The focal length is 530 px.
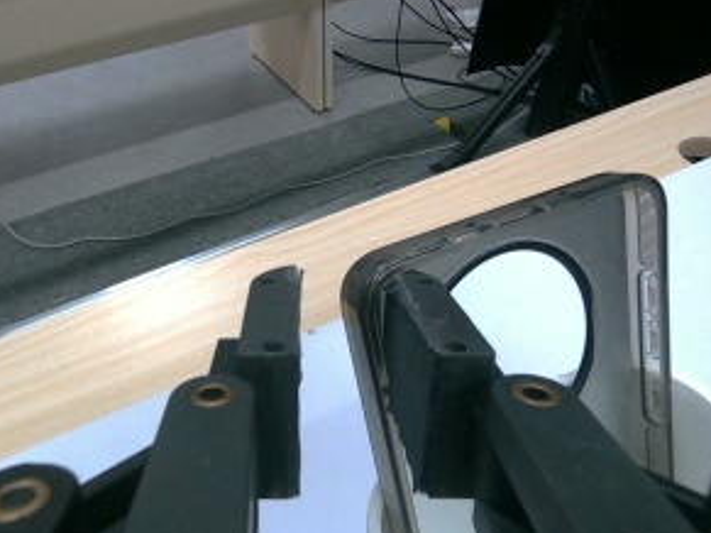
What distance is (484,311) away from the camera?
287mm

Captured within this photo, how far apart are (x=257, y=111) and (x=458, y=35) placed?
87.1 cm

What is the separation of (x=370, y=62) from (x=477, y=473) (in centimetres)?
210.3

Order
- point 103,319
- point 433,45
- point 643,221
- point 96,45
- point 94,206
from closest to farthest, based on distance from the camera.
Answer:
point 643,221 → point 103,319 → point 96,45 → point 94,206 → point 433,45

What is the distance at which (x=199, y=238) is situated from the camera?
134.3 centimetres

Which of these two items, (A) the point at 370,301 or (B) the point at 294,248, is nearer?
(A) the point at 370,301

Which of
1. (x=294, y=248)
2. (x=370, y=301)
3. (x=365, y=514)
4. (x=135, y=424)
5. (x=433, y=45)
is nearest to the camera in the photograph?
(x=370, y=301)

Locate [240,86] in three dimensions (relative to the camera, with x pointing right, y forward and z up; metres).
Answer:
(-0.422, 1.910, 0.657)

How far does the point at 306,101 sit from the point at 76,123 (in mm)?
794

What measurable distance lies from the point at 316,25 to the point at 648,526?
5.514ft

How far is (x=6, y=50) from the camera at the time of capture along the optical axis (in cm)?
118.6

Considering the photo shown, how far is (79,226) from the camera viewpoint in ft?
4.50

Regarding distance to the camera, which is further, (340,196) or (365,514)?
(340,196)

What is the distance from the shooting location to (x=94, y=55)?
130.3 cm

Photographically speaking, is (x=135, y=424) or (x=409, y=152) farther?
(x=409, y=152)

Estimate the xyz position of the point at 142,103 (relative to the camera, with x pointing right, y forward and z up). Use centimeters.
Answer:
(-75.6, 181.9, 57.9)

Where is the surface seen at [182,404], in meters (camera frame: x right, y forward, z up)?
(-0.022, 0.066, -0.018)

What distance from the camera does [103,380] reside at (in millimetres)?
277

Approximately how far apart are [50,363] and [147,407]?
8.6cm

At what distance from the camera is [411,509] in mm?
95

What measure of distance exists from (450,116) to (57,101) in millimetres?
1401

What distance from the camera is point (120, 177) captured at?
1.52 metres

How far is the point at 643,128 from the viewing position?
0.46m
